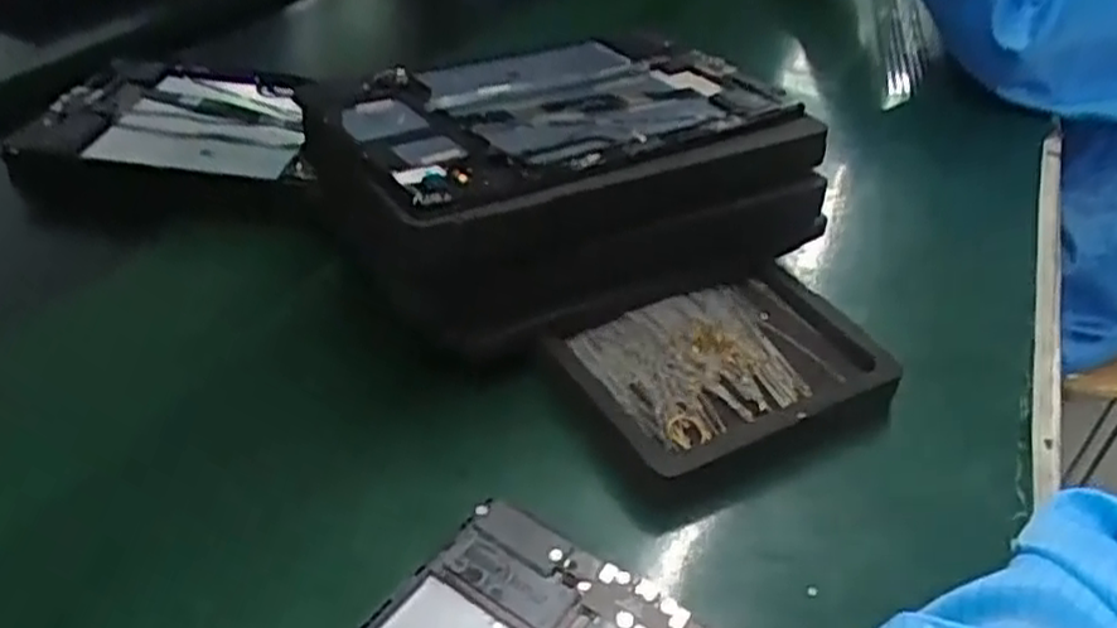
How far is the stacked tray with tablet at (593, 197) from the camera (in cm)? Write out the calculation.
Edges: (336, 227), (827, 147)
Physical span ≈ 27.9 cm
Span in the image = sqrt((827 - 336)^2 + (227 - 147)^2) = 497 px
Focal length ≈ 880 px
Distance = focal length * physical span / span in the image = 880 * 27.9 / 497 = 49.4 cm
